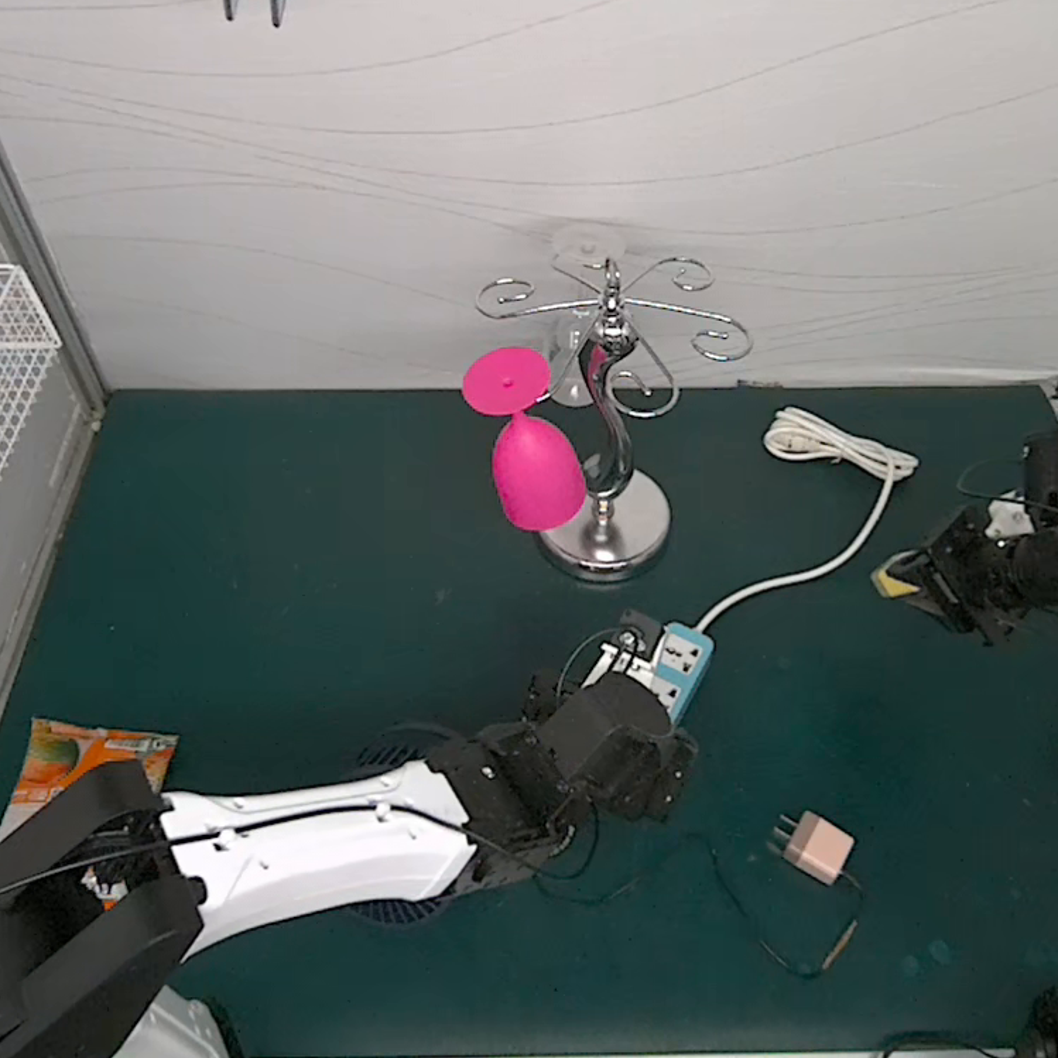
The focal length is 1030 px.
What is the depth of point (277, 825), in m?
0.504
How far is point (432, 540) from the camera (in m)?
1.102
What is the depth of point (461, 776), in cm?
61.6
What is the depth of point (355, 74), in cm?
95.7
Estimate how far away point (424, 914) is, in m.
0.797
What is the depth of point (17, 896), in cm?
45.7
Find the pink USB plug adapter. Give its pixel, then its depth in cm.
(812, 841), 86.5 cm
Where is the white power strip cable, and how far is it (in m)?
(791, 434), 1.159 m
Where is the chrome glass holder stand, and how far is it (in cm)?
(609, 367), 93.5 cm
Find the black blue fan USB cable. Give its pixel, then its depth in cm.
(709, 842), 88.5 cm
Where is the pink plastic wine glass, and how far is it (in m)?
(537, 476), 0.933 m
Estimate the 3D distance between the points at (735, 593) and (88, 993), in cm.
73.8
